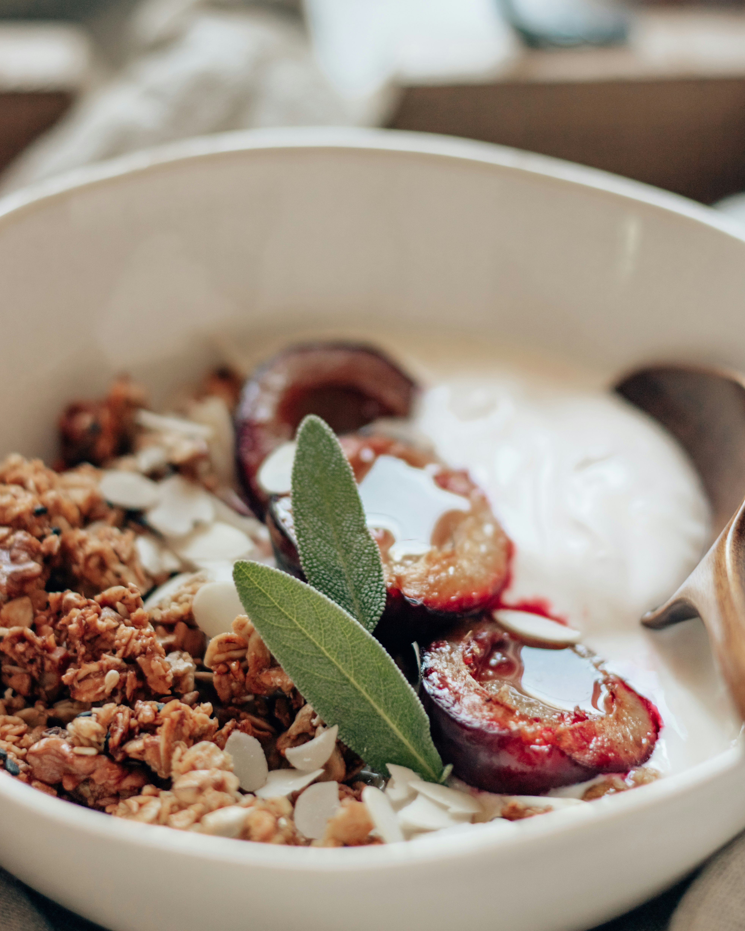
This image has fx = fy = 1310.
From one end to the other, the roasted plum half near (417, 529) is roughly 4.3 centimeters.
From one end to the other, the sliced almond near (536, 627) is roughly 1.6 centimeters.
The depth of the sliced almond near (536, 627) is 22.4 centimeters.
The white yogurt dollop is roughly 5.9 centimeters across.
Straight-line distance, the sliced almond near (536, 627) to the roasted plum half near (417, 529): 2.7 centimeters.
